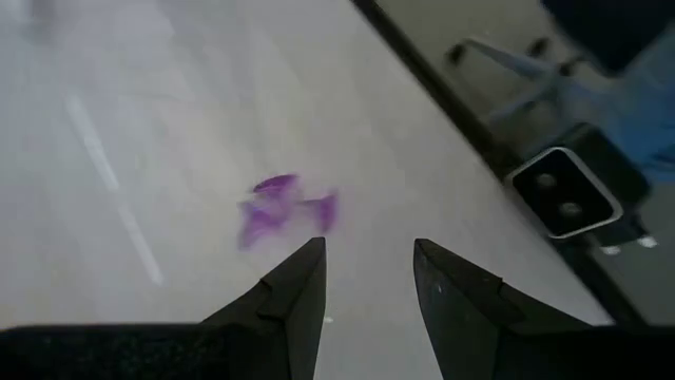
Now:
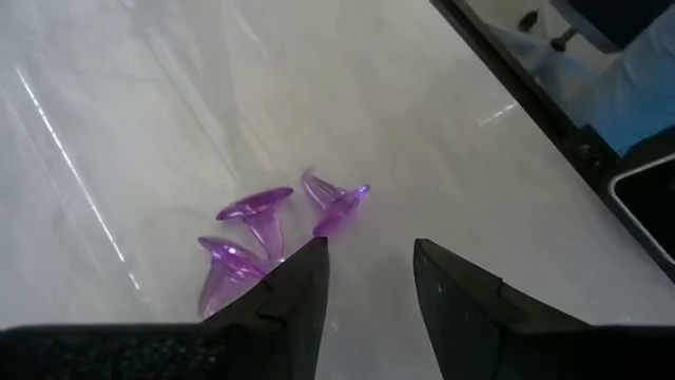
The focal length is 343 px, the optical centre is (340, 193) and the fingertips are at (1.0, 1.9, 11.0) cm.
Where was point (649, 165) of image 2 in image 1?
[534, 160]
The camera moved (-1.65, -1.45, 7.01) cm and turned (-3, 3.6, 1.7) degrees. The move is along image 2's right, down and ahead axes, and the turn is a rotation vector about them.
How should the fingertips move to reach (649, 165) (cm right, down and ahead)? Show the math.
Match in image 1: (534, 160)
Lens distortion: small
Corrected for the turn = (534, 160) rotated by (3, -3.6, -1.7) degrees = (506, 138)
Disparity in x = 506 - 649 = -143 px
Pixels from centre = 506 - 340 = 166 px
Depth = (focal length * move right - pixels from centre * move ahead) / disparity = (343 * (-1.65) - 166 * 7.01) / (-143) = (-565.95 - 1163.66) / (-143) = -1729.61 / (-143) = 12.1 cm
Right of the camera: about 11.1 cm
Down from the camera: about -1.0 cm
Offset = (right, down, depth) - fingertips = (11.1, -1.0, 12.1) - (1.0, 1.9, 11.0) = (10.1, -2.9, 1.1) cm
Is that point where the fingertips would close? no
